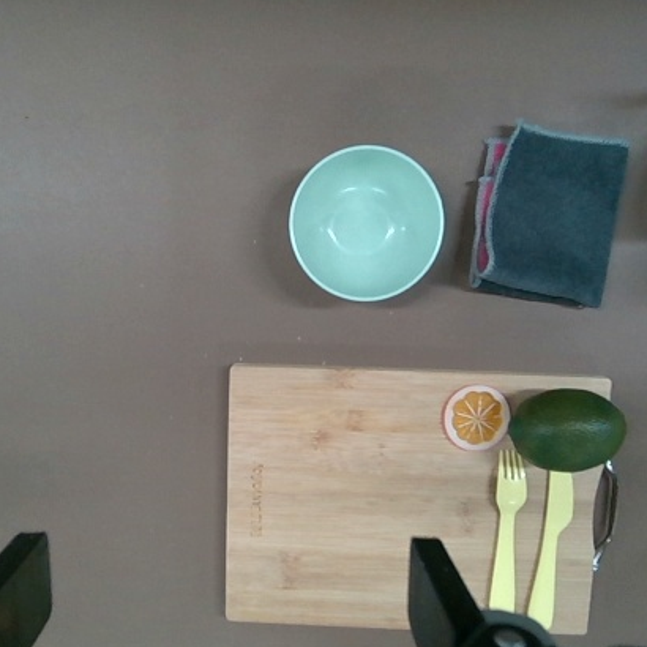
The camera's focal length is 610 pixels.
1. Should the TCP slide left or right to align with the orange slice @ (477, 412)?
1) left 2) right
2
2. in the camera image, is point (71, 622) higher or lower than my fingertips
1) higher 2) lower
2
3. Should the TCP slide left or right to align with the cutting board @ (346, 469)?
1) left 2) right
2
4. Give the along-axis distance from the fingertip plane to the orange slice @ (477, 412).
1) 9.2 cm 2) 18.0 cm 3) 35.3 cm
3
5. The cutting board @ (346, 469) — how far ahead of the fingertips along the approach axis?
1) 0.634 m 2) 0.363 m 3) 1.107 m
2
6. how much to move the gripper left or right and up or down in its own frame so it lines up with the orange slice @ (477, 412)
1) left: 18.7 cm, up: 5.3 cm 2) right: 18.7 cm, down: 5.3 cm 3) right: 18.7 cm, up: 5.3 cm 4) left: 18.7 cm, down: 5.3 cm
2
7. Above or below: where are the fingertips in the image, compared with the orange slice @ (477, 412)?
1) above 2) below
2
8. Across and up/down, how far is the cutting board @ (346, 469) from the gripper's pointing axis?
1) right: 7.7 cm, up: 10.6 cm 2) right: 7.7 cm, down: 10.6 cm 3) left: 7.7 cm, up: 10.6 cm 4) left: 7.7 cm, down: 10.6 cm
2
